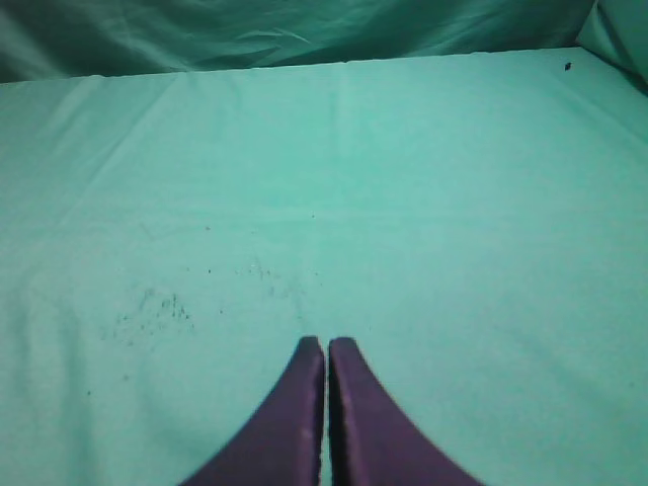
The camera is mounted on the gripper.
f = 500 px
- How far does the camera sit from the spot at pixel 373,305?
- 31.6 centimetres.
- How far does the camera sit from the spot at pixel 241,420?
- 26.1 centimetres.
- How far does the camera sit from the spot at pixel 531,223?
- 36.5 centimetres.
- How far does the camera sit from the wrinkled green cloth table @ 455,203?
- 39.5 centimetres.
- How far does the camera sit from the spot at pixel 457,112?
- 51.7 centimetres.
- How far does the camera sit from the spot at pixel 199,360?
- 29.5 centimetres.
